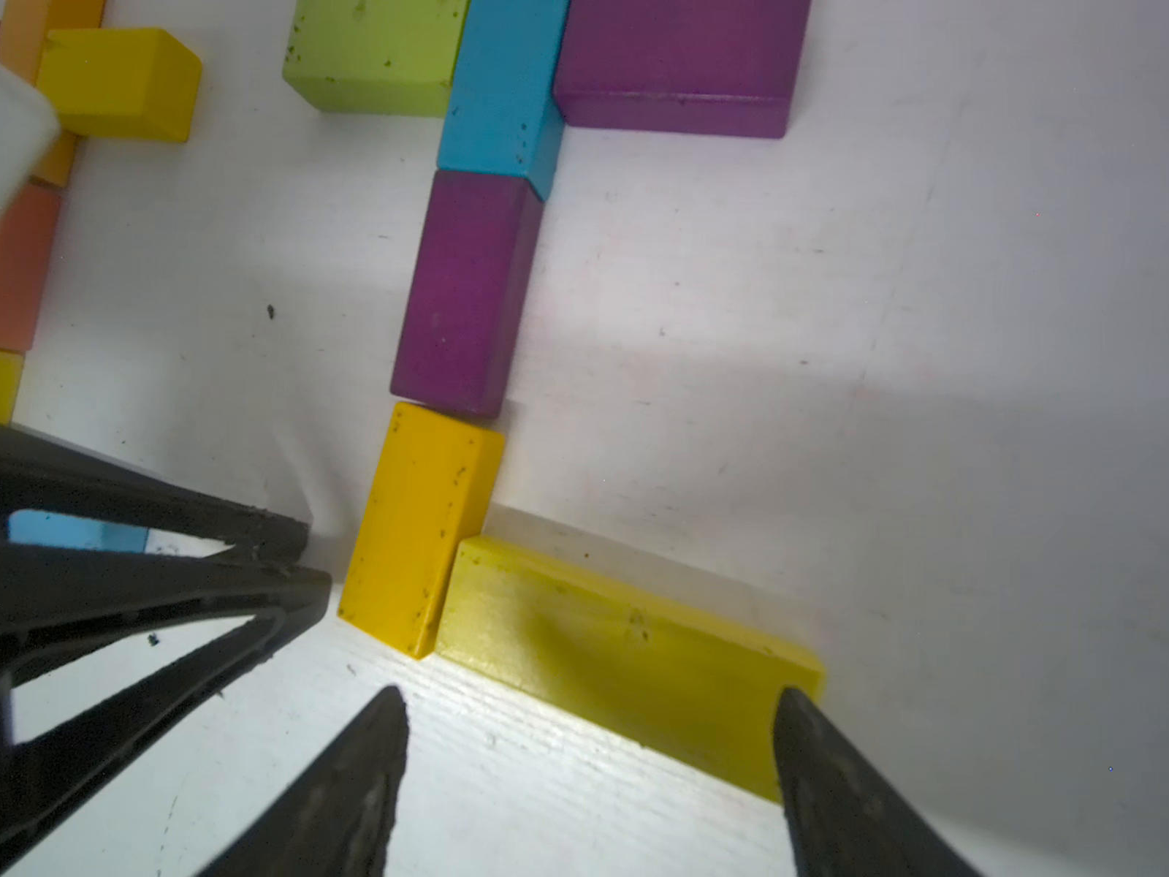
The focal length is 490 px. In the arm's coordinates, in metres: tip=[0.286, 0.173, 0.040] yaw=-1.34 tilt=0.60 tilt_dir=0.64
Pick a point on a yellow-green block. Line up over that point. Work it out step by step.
Yellow-green block: pixel (626, 669)
Spot straight below the gripper: (607, 671)
Gap right in the picture ≈ 0.006 m
Gap up in the picture ≈ 0.002 m
Picture right, in the arm's axes = (cos(yaw), sin(yaw)) = (cos(-1.34), sin(-1.34)) = (0.229, -0.973)
Picture up, in the arm's axes = (-sin(yaw), cos(yaw)) = (0.973, 0.229)
Move = gap right * picture right + gap up * picture up = 0.006 * (0.229, -0.973) + 0.002 * (0.973, 0.229) = (0.003, -0.005) m
Target = tip + move = (0.286, 0.173) + (0.003, -0.005) = (0.289, 0.168) m
Length of the move = sqrt(0.003^2 + (-0.005)^2) = 0.006 m
Already lined up (within 0.02 m)? 0.006 < 0.02, so yes
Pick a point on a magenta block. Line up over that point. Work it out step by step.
Magenta block: pixel (679, 63)
Spot straight below the gripper: (607, 671)
Gap right in the picture ≈ 0.019 m
Gap up in the picture ≈ 0.135 m
Picture right, in the arm's axes = (cos(yaw), sin(yaw)) = (cos(-1.34), sin(-1.34)) = (0.229, -0.973)
Picture up, in the arm's axes = (-sin(yaw), cos(yaw)) = (0.973, 0.229)
Move = gap right * picture right + gap up * picture up = 0.019 * (0.229, -0.973) + 0.135 * (0.973, 0.229) = (0.136, 0.012) m
Target = tip + move = (0.286, 0.173) + (0.136, 0.012) = (0.422, 0.185) m
Length of the move = sqrt(0.136^2 + 0.012^2) = 0.137 m
Already lined up (within 0.02 m)? 0.137 >= 0.02, so no
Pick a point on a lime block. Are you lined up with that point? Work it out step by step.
Lime block: pixel (374, 58)
Spot straight below the gripper: (607, 671)
Gap right in the picture ≈ -0.066 m
Gap up in the picture ≈ 0.155 m
Picture right, in the arm's axes = (cos(yaw), sin(yaw)) = (cos(-1.34), sin(-1.34)) = (0.229, -0.973)
Picture up, in the arm's axes = (-sin(yaw), cos(yaw)) = (0.973, 0.229)
Move = gap right * picture right + gap up * picture up = -0.066 * (0.229, -0.973) + 0.155 * (0.973, 0.229) = (0.136, 0.100) m
Target = tip + move = (0.286, 0.173) + (0.136, 0.100) = (0.422, 0.273) m
Length of the move = sqrt(0.136^2 + 0.100^2) = 0.169 m
Lined up (within 0.02 m)? 0.169 >= 0.02, so no
